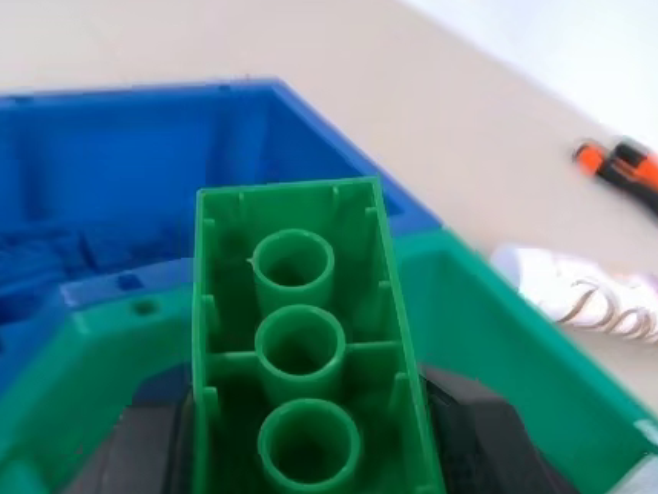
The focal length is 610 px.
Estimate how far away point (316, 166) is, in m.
0.274
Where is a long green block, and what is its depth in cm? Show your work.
Position in the image: (310, 408)
Edge pixels: (193, 382), (415, 368)
Size in the image = √((415 - 193)² + (382 - 368)²) = 222 px
True size ≈ 2.8 cm
Depth = focal length · true size / size in the image = 610 · 2.8 / 222 = 7.7 cm
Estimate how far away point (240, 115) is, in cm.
28.4
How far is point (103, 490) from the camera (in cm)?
6.2
